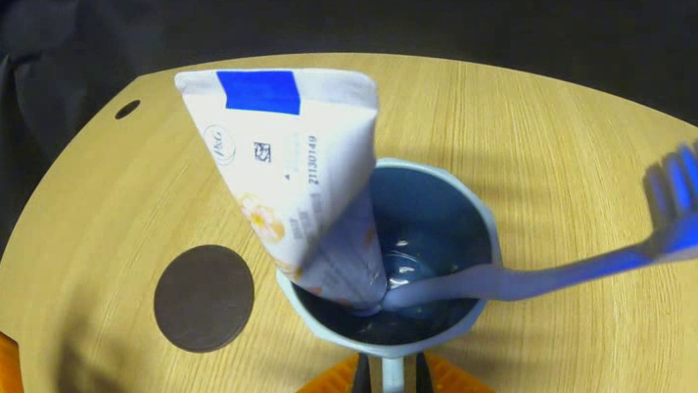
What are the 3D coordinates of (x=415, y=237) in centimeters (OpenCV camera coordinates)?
(3.5, 2.5, 16.2)

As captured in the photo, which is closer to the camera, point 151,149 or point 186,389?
point 186,389

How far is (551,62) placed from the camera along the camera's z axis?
330mm

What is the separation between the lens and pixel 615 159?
10.15 inches

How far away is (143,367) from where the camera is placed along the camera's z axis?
0.18 m

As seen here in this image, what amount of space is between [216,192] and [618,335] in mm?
375

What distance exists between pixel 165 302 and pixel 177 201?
0.12 m

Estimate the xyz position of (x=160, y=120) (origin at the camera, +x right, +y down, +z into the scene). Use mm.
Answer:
(-288, -135, 400)

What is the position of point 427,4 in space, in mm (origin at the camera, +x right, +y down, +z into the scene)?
(87, -278, 317)

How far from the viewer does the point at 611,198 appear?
0.23 metres

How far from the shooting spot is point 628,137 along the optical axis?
0.28 meters

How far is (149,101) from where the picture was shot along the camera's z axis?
0.45 meters

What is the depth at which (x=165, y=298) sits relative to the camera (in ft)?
0.72

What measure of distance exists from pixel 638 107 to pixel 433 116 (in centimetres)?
36.5

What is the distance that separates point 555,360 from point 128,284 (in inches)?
14.14

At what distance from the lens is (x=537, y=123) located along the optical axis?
301 mm

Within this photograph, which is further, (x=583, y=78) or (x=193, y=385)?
(x=583, y=78)

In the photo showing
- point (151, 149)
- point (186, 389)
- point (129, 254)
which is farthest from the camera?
point (151, 149)

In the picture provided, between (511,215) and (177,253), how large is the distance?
0.947ft

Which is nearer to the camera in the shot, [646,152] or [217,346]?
[217,346]

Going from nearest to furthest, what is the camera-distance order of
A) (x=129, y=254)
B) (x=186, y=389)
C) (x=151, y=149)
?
(x=186, y=389) → (x=129, y=254) → (x=151, y=149)

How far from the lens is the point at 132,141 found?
1.248 ft

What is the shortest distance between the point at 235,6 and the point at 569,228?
0.53m
